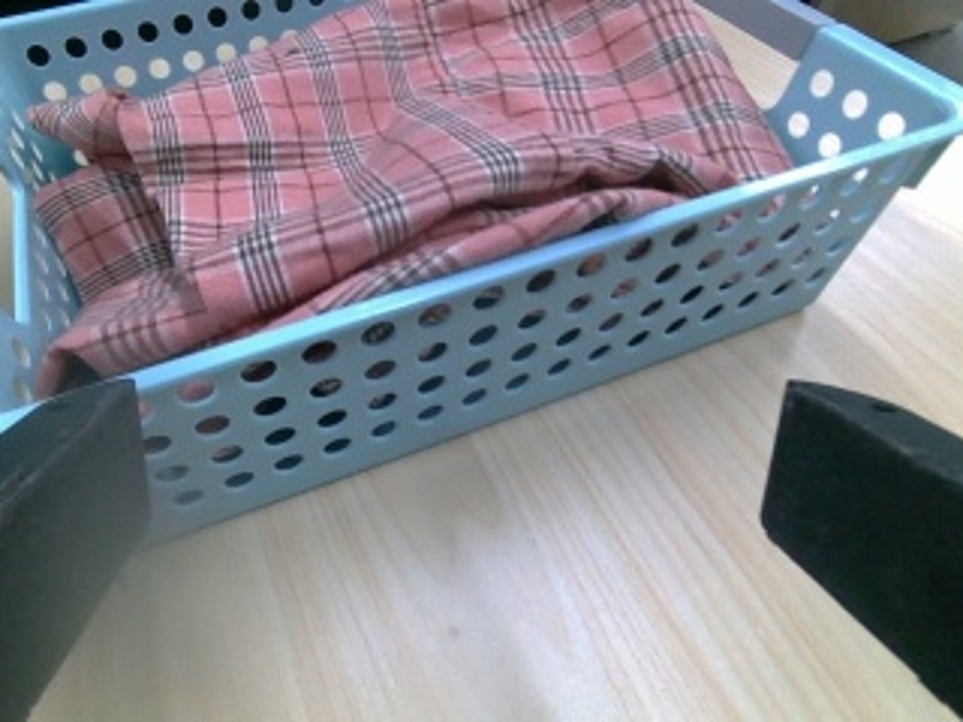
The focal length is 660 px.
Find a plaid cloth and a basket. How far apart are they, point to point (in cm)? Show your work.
Plaid cloth: at (422, 139), depth ~ 18.6 cm
Basket: at (320, 398), depth ~ 17.4 cm
Gap across the image ~ 7.8 cm
Depth gap = 18.6 - 17.4 = 1.2 cm
Straight-line distance = sqrt(gap across the image**2 + depth gap**2) = sqrt(7.8**2 + 1.2**2) = 7.9 cm
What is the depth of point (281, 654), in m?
0.18
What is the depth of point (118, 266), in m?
0.25
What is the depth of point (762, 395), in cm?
22.9
